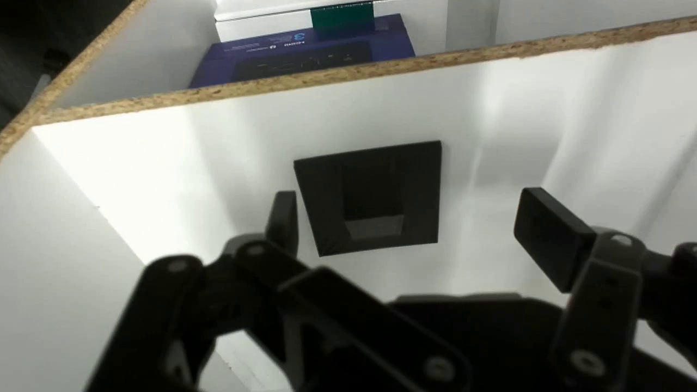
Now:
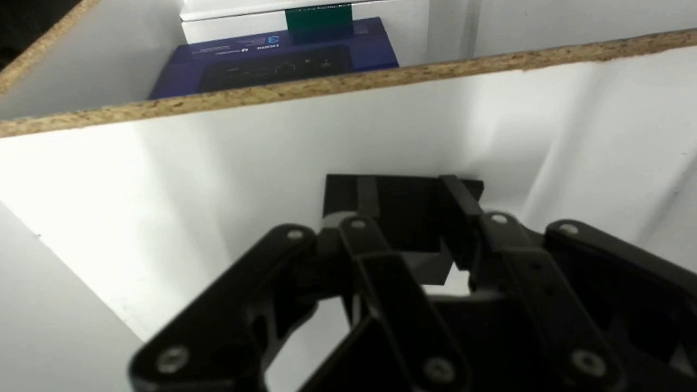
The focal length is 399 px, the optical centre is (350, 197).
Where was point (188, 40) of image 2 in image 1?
[221, 39]
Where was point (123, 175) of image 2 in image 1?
[169, 153]
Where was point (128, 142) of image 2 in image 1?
[174, 124]
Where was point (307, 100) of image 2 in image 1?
[327, 86]
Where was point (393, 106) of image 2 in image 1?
[403, 91]
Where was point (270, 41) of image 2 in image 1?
[296, 38]
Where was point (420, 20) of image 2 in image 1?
[438, 15]
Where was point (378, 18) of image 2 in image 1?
[398, 15]
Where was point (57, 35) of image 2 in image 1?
[111, 34]
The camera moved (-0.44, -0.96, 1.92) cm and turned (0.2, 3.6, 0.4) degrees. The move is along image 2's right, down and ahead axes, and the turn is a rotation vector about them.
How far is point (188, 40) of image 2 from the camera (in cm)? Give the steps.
In image 1: (221, 39)
Lens distortion: small
Without the rotation = (221, 39) rotated by (-0.2, -3.6, -0.4) degrees = (192, 38)
Shift in x = 192 - 188 = 4 px, too small to triangulate
Estimated depth ≈ 33.6 cm
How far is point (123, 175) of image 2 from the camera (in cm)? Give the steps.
In image 1: (169, 153)
Lens distortion: small
Without the rotation = (169, 153) rotated by (-0.2, -3.6, -0.4) degrees = (138, 154)
Shift in y = 154 - 175 = -21 px
Pixels from centre = 154 - 197 = -43 px
Depth = (focal length × move down - pixels from centre × move ahead) / shift = (399 × (-0.96) - (-43) × 1.92) / (-21) = (-383.04 - (-82.56)) / (-21) = -300.48 / (-21) = 14.3 cm
